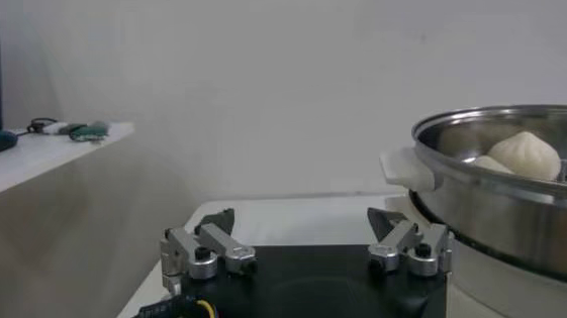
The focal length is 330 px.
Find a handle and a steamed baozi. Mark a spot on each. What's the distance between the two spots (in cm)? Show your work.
Handle: at (406, 172), depth ≈ 33.1 cm
Steamed baozi: at (526, 154), depth ≈ 38.6 cm
Gap across the image ≈ 16.2 cm
Depth gap = 38.6 − 33.1 = 5.5 cm
Distance = √(gap across the image² + depth gap²) = √(16.2² + 5.5²) = 17.1 cm
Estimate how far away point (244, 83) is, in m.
0.698
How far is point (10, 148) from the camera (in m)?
0.502
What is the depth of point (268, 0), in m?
0.650
